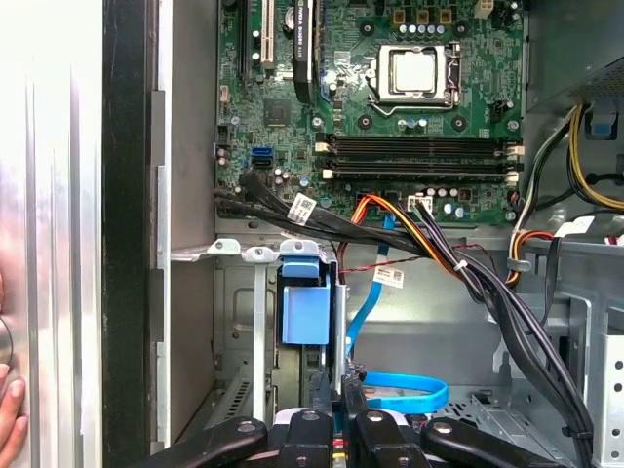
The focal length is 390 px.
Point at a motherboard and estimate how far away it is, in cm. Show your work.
Pixel: (352, 99)
Edge pixels: (219, 110), (521, 112)
Size in the image = sqrt((521 - 219)**2 + (112 - 110)**2) = 302 px
Actual size ~ 24.3 cm
Distance = focal length * actual size / size in the image = 390 * 24.3 / 302 = 31.4 cm
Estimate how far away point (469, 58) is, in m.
0.306
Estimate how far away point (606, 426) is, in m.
0.168
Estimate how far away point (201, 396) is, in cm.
27.9
